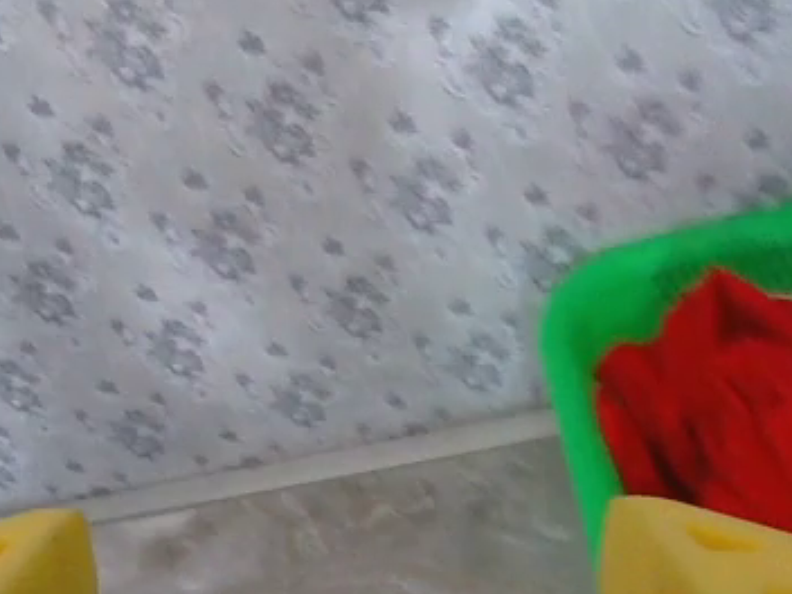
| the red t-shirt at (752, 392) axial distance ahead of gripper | 9.3 inches |
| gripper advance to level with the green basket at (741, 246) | 13.4 inches |
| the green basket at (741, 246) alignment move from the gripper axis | right by 8.4 inches, down by 5.6 inches |
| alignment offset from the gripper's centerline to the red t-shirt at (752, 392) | right by 7.0 inches, down by 6.2 inches |
